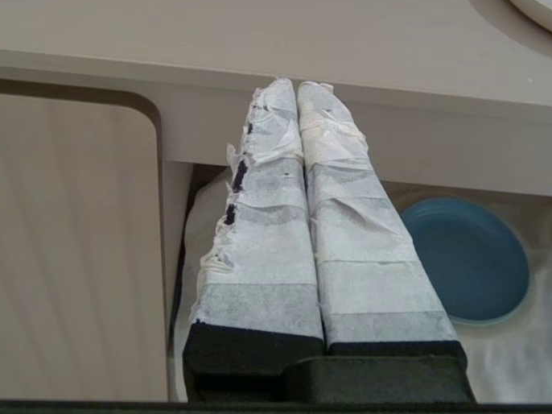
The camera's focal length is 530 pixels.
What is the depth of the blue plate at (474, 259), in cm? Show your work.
Real size ≈ 18.5 cm
Edges: (444, 198), (503, 318)
Size in pixels = √((503 − 444)² + (318 − 198)²) = 134 px
Depth = focal length × real size ÷ size in pixels = 530 × 18.5 ÷ 134 = 73.2 cm
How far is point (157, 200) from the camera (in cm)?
42.4
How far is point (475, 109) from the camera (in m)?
0.36
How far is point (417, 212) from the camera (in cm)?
79.9
